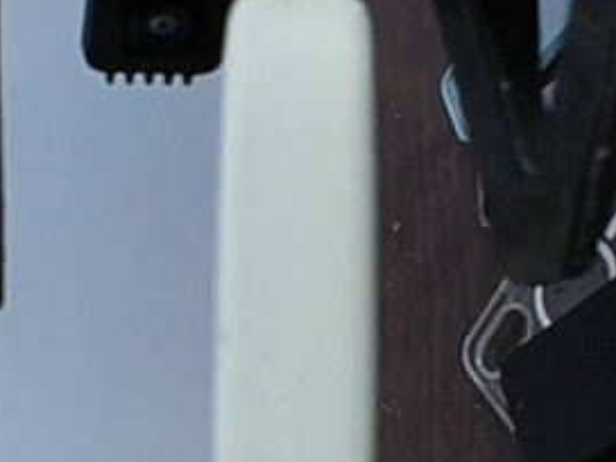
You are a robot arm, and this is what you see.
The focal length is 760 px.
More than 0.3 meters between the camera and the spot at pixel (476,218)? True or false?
True.

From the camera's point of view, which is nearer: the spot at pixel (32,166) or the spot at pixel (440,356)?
The spot at pixel (440,356).

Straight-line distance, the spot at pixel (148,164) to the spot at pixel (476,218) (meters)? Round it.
About 0.37 meters.

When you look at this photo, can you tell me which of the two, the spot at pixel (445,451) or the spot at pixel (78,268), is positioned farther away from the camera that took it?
The spot at pixel (78,268).

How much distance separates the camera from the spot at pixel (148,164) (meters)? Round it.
About 0.73 meters.

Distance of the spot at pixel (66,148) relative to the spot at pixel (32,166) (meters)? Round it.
About 0.04 meters.

